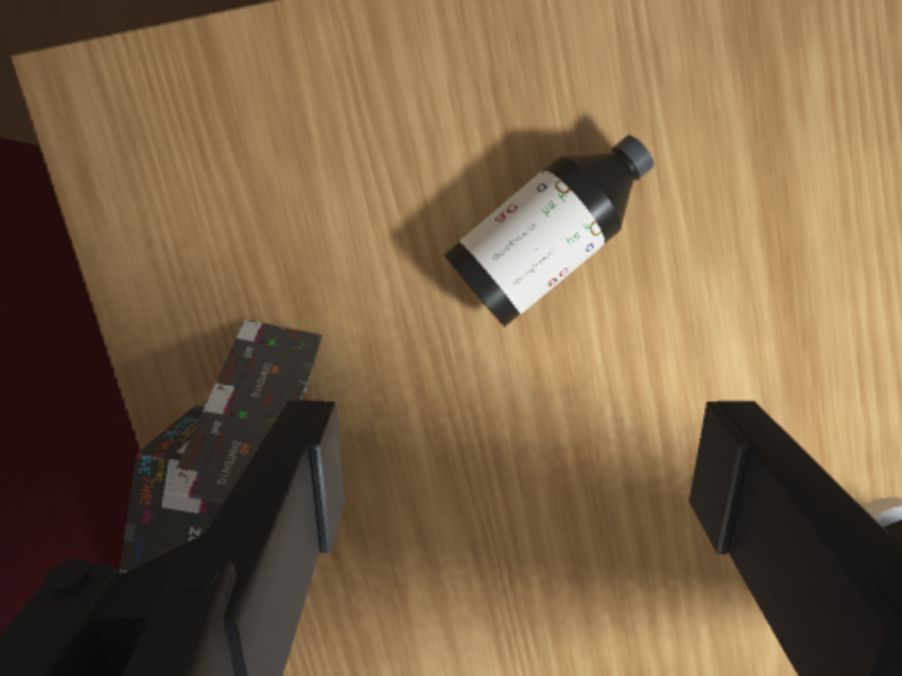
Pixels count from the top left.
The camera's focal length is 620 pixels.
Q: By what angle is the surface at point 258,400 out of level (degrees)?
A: 56 degrees
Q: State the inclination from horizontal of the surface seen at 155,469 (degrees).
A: 0 degrees
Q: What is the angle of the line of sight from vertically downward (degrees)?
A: 11 degrees
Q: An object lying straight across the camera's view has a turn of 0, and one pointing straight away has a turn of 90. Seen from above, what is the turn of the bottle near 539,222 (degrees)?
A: 40 degrees
